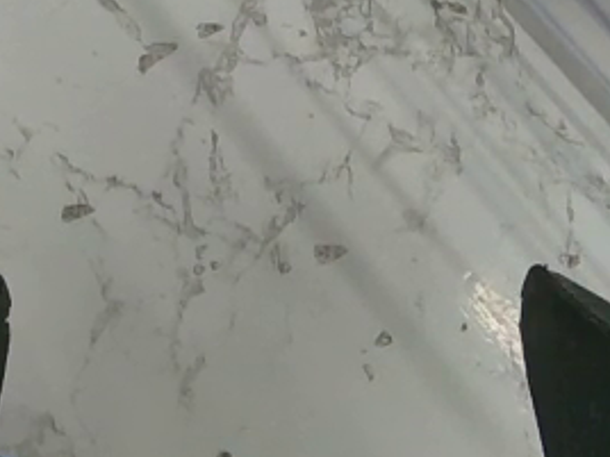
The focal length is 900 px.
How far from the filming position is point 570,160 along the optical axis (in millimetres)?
315

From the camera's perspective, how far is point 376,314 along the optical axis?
29.8 cm

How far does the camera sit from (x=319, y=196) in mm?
304

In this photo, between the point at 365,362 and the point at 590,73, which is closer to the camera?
the point at 365,362

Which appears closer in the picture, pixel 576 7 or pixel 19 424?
pixel 19 424

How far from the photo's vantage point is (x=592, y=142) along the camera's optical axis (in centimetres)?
31.7

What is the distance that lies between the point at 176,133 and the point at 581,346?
205 mm

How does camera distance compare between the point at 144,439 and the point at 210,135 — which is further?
the point at 210,135

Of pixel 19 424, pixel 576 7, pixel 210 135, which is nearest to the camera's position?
pixel 19 424

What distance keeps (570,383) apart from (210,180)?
19.2 cm

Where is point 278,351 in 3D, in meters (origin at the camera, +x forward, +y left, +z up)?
(0.293, 0.009, -0.040)

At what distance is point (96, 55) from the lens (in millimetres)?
308

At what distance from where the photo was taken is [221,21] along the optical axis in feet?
1.031

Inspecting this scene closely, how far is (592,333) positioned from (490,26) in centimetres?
22.5

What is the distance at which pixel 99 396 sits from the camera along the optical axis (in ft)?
0.934

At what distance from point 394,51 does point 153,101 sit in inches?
3.44

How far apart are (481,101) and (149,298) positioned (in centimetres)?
13.5

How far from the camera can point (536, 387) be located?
14.5 cm

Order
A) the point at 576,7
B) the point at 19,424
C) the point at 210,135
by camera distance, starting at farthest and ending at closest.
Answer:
1. the point at 576,7
2. the point at 210,135
3. the point at 19,424

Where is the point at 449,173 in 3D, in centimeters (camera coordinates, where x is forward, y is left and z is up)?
(31.0, -5.0, 1.9)

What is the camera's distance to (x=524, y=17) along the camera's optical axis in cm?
32.5

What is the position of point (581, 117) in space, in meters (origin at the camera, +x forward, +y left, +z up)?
(0.319, -0.098, 0.040)

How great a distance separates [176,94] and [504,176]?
11.7 cm
